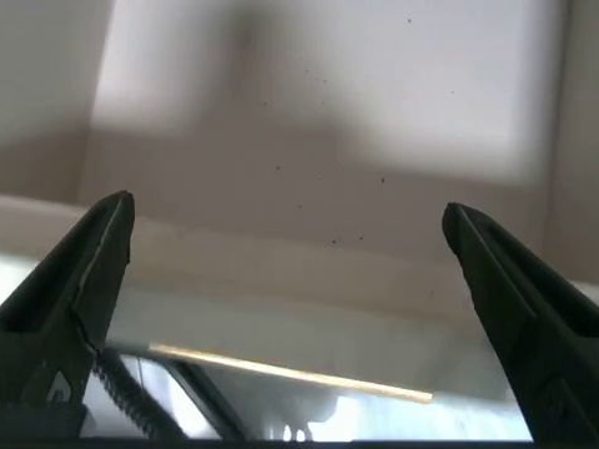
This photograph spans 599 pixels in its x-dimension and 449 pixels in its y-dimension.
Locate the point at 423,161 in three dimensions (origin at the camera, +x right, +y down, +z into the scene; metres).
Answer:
(0.077, -0.040, 0.263)

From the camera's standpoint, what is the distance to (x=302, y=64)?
263 mm

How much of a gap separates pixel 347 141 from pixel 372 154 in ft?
0.058

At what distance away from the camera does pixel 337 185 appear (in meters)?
0.254

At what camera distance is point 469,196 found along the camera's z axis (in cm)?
26.1

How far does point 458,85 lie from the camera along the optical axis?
271 mm

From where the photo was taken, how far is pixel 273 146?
254mm

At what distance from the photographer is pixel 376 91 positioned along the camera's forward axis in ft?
0.883

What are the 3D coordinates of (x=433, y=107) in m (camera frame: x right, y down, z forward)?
(0.086, -0.075, 0.270)

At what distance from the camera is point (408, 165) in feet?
0.861

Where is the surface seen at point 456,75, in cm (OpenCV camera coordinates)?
(10.1, -9.7, 27.3)

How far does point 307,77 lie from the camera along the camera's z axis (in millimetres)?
263

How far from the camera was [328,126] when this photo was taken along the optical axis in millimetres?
261
